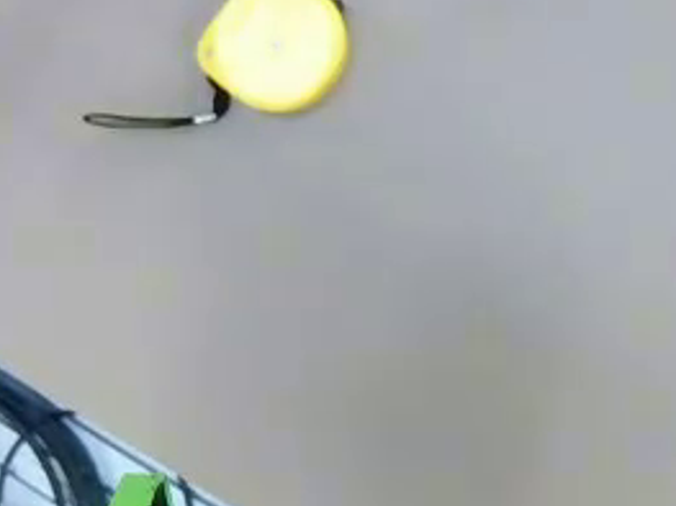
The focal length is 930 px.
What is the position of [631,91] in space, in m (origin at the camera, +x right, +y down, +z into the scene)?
(0.127, -0.071, 0.391)

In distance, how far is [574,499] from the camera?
409mm

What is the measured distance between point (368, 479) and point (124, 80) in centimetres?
21.3

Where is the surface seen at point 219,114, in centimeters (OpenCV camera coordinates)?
(-5.3, -6.1, 41.2)

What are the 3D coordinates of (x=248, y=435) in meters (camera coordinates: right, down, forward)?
(-0.042, 0.084, 0.425)

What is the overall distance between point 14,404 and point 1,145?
221 millimetres

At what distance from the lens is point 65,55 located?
1.388 feet

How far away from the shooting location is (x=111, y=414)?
1.420 ft

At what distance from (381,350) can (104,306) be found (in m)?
0.13

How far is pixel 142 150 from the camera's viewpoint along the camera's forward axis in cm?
42.1

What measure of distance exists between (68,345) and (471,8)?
9.55 inches

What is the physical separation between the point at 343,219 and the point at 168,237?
3.18 inches

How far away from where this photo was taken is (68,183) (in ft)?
1.40

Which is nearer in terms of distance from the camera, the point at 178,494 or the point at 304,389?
the point at 304,389

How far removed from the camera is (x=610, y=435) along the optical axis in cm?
40.4

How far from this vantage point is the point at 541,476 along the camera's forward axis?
0.41 metres

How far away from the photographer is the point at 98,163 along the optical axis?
0.42 meters

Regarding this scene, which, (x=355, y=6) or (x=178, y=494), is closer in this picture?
(x=355, y=6)

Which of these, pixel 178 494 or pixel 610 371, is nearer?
pixel 610 371

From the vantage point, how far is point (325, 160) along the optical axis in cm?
41.1

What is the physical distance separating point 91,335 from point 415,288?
0.15 m
